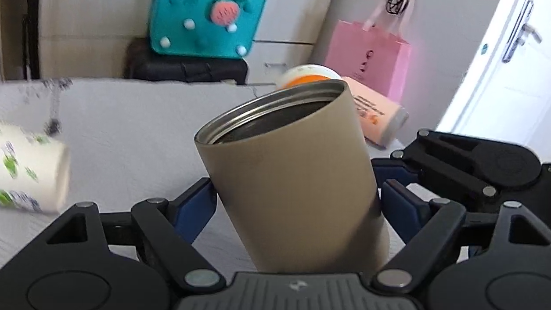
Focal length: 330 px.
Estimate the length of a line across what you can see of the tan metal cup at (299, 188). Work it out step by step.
Physical size ≈ 6.2 cm
Endpoints: (225, 208), (371, 169)
Size in pixels = √((371 - 225)² + (208 - 169)²) = 151 px
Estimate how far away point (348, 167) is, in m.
0.12
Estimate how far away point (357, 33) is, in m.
1.05
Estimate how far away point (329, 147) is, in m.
0.11
